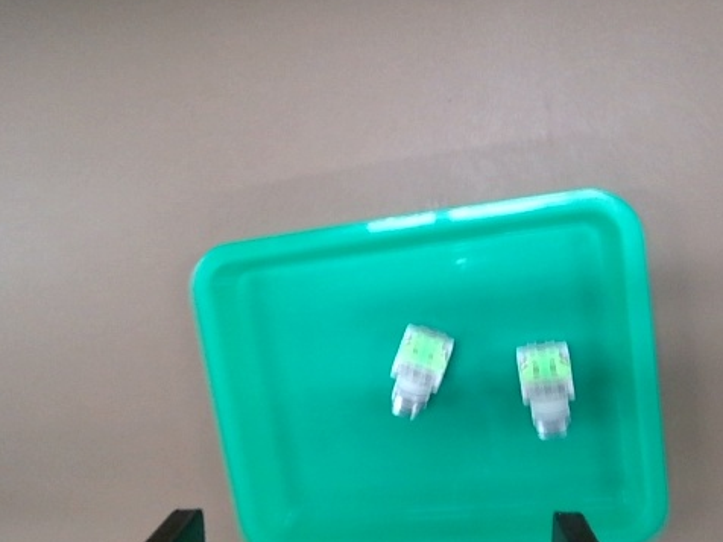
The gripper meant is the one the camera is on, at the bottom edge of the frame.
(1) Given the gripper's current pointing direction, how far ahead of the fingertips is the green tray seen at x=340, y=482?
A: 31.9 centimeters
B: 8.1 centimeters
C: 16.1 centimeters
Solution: A
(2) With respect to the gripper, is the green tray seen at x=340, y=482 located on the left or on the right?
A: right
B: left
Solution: B
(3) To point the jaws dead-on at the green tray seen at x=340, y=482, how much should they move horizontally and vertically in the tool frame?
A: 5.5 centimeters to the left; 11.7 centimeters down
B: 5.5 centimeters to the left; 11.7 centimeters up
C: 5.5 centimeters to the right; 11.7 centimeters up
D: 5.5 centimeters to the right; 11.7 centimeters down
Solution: A
